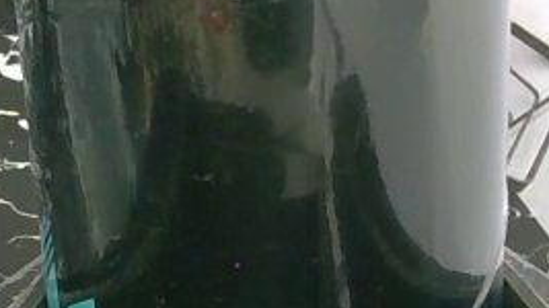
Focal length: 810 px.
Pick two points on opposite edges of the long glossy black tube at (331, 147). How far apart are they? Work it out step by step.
True size ≈ 5.7 cm
Endpoints: (35, 147), (504, 147)
Size in the image = 504 - 35 = 469 px
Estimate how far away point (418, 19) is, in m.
0.088
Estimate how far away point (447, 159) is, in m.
0.092
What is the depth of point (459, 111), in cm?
9.3
